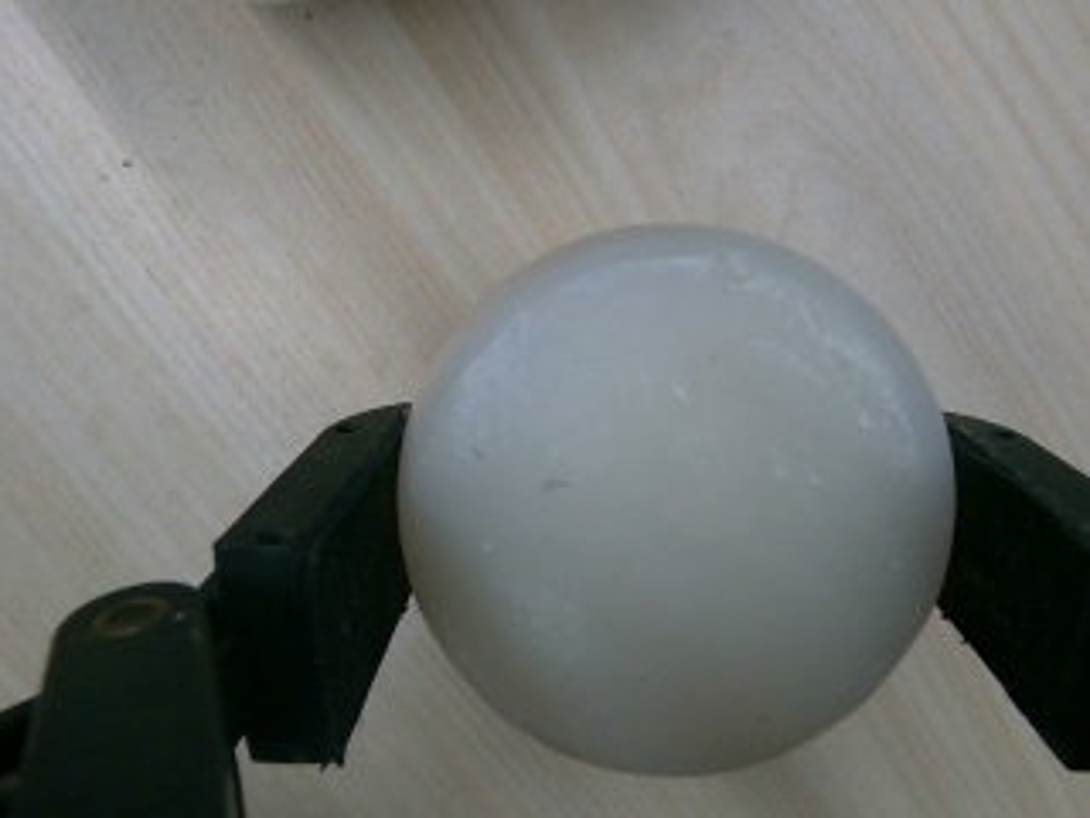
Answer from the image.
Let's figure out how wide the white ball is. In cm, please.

I'd put it at 6.1 cm.

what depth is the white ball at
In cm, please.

Looks like 7.6 cm.

